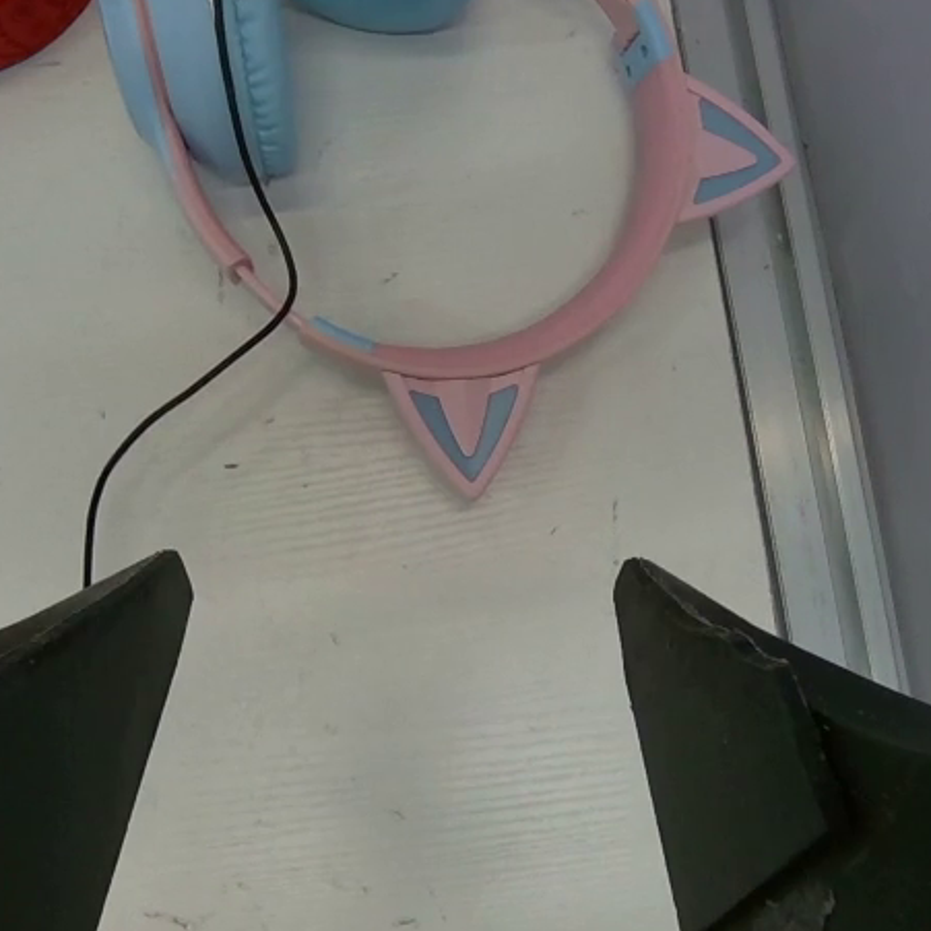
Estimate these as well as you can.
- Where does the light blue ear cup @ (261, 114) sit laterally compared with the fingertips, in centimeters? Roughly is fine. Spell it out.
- Left by five centimetres
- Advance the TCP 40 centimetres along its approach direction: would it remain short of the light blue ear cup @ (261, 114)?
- No
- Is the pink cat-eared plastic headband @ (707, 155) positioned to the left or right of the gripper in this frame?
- Right
